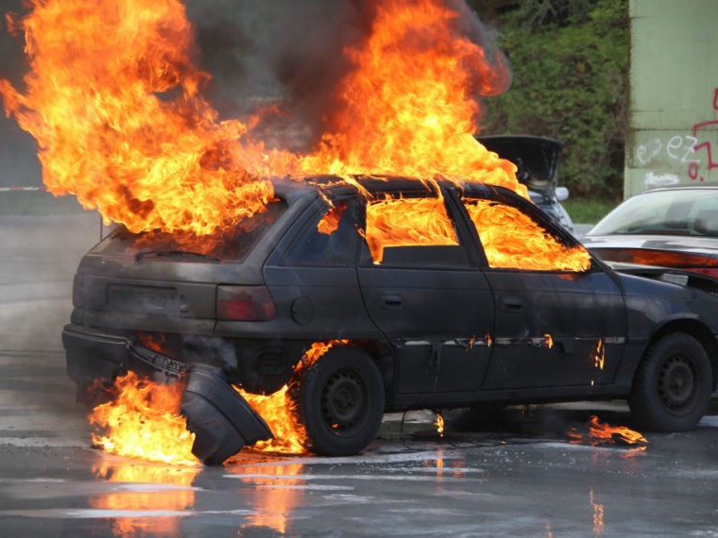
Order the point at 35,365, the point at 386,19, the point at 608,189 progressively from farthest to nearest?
the point at 608,189, the point at 35,365, the point at 386,19

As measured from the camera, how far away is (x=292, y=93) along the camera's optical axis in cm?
2030

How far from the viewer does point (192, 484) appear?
14980 millimetres

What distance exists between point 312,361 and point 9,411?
376cm

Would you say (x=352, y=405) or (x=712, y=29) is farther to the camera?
(x=712, y=29)

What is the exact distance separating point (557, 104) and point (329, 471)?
52.2 metres

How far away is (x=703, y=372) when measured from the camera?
20.0m

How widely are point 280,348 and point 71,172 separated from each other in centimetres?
224

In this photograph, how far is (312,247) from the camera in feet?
54.8

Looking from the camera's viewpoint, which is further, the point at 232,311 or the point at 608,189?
the point at 608,189

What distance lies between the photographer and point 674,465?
17.0 metres

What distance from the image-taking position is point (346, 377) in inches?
662

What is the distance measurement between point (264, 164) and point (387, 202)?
0.80 meters

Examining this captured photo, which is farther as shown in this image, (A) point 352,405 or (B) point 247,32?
(B) point 247,32

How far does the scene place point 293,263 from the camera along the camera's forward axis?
16.5m

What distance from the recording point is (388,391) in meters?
17.2

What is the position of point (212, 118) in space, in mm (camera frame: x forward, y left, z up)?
(17847, 841, 863)

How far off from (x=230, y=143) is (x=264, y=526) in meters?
4.96

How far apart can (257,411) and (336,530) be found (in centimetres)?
363

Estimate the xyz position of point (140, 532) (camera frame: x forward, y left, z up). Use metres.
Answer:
(12.74, 0.89, -1.08)

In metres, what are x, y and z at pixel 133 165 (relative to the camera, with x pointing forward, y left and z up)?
(17.50, 1.27, 0.58)

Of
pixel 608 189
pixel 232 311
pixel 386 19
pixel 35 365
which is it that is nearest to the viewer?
pixel 232 311

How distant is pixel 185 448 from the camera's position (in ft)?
53.7
